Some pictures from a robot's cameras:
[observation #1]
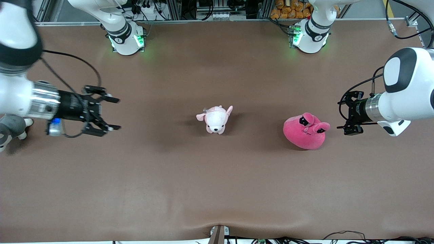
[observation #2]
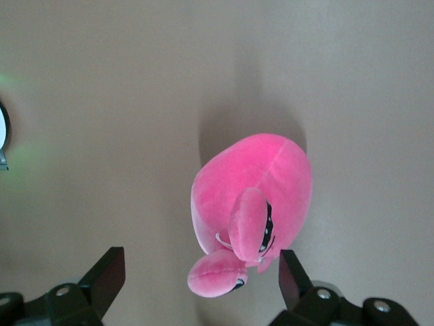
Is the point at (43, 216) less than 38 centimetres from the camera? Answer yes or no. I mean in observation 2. No.
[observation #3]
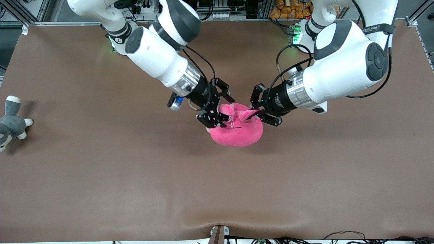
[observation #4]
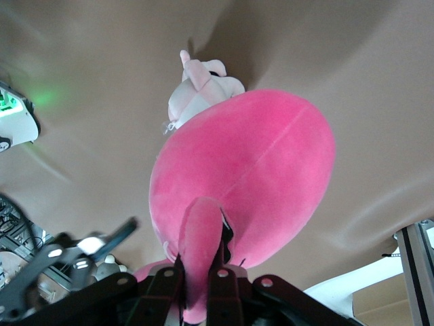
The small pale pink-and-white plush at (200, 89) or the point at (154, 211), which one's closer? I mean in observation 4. The point at (154, 211).
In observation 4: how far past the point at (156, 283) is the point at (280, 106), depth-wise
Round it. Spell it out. Nine centimetres.
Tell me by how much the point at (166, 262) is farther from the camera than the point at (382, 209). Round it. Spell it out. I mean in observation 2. Thirteen centimetres.
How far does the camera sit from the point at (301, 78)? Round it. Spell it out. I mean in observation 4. Forty-five centimetres.
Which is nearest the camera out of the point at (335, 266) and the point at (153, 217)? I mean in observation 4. The point at (153, 217).
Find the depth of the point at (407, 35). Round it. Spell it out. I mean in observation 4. Thirty-six centimetres.
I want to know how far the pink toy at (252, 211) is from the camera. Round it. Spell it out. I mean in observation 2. Twenty-one centimetres.
